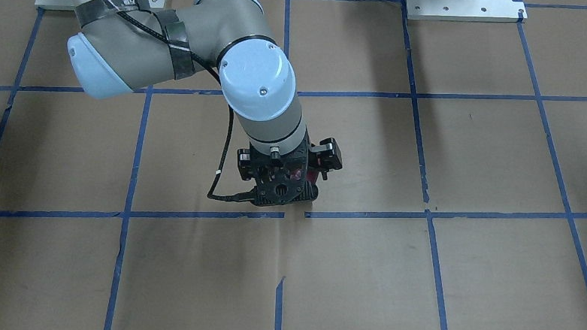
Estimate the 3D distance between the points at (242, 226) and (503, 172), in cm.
45.6
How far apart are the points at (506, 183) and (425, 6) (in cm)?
40.7
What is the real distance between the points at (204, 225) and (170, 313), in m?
0.14
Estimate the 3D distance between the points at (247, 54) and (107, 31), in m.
0.16
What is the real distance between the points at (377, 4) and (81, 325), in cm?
78.9
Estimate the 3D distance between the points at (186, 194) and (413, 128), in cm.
41.3
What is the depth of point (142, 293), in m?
0.78
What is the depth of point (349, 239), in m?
0.84
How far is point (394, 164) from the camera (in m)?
0.91
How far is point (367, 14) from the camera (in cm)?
108.1
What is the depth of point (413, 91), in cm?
98.8
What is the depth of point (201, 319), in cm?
76.5
